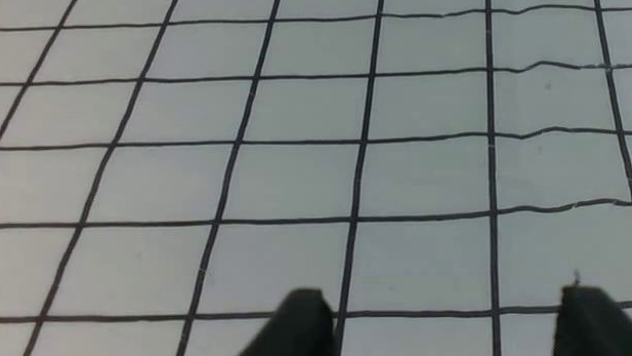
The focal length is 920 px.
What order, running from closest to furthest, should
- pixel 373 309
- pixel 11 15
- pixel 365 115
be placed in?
pixel 373 309, pixel 365 115, pixel 11 15

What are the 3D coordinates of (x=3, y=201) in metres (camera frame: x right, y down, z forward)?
(-0.112, 0.008, 0.353)

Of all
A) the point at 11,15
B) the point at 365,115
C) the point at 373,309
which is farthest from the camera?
the point at 11,15

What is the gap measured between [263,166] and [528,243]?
10.3 cm

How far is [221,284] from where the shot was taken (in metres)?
0.310

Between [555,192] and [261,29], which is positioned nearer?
[555,192]

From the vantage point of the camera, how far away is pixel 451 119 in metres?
0.351

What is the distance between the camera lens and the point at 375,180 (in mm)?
334

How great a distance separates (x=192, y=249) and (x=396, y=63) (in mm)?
118

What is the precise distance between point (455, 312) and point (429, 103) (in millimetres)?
101

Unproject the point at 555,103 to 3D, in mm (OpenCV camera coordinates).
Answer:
(92, -29, 349)

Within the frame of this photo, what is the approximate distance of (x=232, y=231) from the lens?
12.84 inches

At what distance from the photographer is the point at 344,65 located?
38.4cm

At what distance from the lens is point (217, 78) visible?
0.389m

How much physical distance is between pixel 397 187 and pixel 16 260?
132mm

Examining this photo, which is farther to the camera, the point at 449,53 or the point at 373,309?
the point at 449,53

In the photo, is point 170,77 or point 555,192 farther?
point 170,77

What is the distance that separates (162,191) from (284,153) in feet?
0.151

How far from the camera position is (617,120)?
338 millimetres

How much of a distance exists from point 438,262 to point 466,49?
115 mm

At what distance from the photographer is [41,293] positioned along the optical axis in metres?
0.319

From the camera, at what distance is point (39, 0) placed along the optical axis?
44.9cm

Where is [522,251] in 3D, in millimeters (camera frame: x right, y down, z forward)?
(68, 25, 301)
